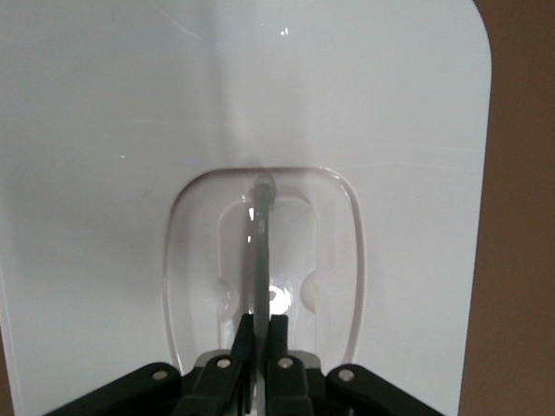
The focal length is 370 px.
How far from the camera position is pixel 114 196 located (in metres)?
0.188

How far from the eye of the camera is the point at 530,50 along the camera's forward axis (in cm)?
35.9

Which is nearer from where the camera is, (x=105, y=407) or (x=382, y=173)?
(x=105, y=407)

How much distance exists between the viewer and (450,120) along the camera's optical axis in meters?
0.211

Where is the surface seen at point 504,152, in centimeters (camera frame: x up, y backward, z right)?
(5.8, -37.5, 23.8)

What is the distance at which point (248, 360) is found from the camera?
0.129m

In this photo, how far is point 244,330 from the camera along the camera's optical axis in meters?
0.145

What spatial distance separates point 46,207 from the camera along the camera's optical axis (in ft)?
0.606

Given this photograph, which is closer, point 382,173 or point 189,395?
point 189,395

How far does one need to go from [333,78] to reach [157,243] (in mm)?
128

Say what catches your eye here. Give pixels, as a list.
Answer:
- clear handle [261,235]

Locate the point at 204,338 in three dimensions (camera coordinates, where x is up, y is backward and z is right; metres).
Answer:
(-0.075, -0.209, -0.042)

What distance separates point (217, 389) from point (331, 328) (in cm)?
13.9

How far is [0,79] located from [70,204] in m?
0.064

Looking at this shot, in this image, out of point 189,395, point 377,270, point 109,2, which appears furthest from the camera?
point 377,270

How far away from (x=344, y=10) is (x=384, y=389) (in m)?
0.173

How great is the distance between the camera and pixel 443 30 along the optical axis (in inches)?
7.76

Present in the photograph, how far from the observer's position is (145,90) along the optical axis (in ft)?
0.587
